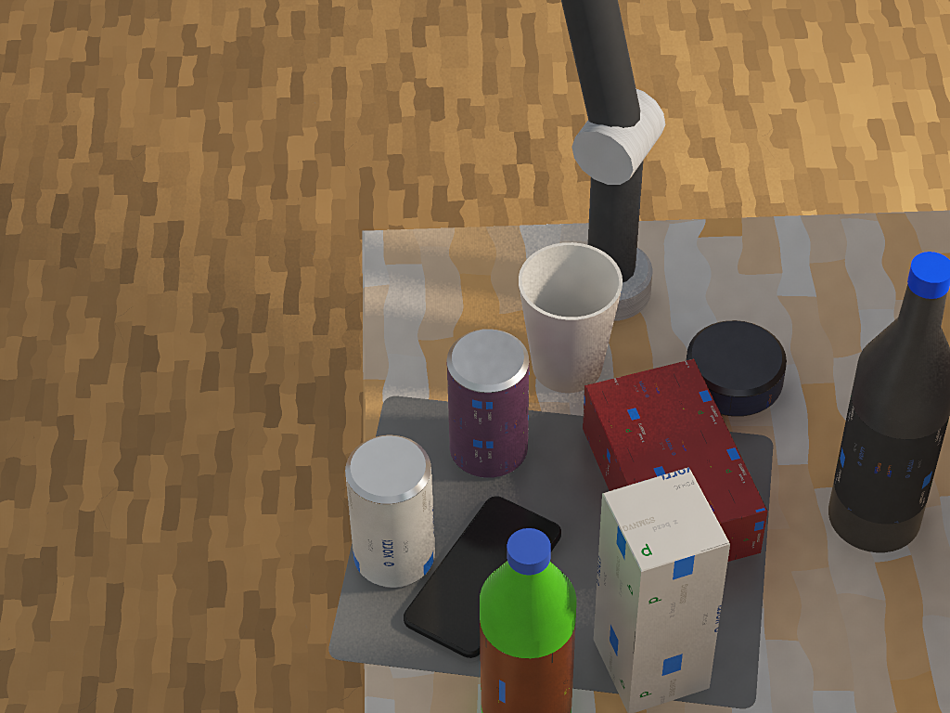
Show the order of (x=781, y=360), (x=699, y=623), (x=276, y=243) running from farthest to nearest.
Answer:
1. (x=276, y=243)
2. (x=781, y=360)
3. (x=699, y=623)

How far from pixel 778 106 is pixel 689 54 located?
167mm

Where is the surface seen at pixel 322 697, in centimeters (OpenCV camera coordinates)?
(-17.6, 39.4, 241.2)

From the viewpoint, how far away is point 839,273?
6.199 ft

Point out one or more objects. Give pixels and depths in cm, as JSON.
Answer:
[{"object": "phone", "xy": [466, 575], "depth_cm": 167.3}, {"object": "bottle", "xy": [896, 419], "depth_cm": 156.2}]

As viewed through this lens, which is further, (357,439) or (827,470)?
(357,439)

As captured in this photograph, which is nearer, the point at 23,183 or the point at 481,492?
the point at 481,492

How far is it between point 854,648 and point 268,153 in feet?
5.13

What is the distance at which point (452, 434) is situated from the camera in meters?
1.73

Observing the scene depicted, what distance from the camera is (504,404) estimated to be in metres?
1.67

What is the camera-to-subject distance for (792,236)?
75.57 inches

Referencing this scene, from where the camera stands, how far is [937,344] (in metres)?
1.53

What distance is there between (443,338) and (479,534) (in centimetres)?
21.9

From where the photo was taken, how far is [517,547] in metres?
1.43

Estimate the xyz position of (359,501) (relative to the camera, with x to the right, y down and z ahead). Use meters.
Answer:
(-0.088, 0.111, 1.596)

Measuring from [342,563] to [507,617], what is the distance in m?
1.09

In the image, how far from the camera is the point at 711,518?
147.7cm

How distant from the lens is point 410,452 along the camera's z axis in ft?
5.28
